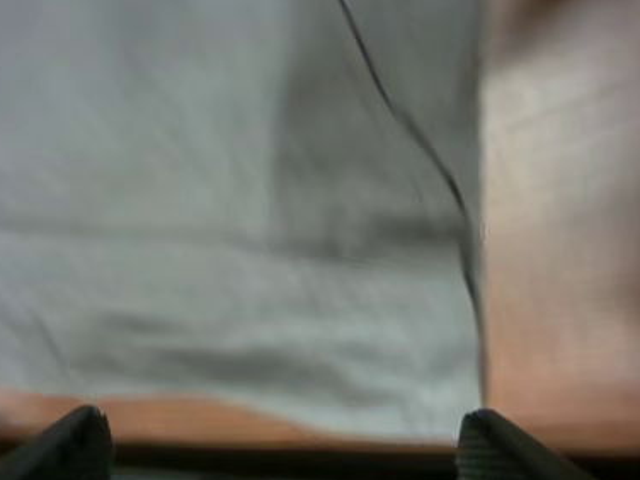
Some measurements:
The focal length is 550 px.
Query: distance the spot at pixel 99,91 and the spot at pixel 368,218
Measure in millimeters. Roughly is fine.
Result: Approx. 79 mm
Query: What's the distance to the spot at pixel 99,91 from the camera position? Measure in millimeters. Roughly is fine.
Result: Approx. 142 mm
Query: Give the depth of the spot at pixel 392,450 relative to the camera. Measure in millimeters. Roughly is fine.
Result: Approx. 254 mm
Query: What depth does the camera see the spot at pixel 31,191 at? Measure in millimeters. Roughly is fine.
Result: Approx. 185 mm
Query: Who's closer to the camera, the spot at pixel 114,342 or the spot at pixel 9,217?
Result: The spot at pixel 9,217
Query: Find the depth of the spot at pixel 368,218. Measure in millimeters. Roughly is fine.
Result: Approx. 151 mm
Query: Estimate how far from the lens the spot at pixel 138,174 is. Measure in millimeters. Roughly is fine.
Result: Approx. 162 mm
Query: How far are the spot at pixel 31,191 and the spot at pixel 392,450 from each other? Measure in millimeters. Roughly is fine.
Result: Approx. 187 mm
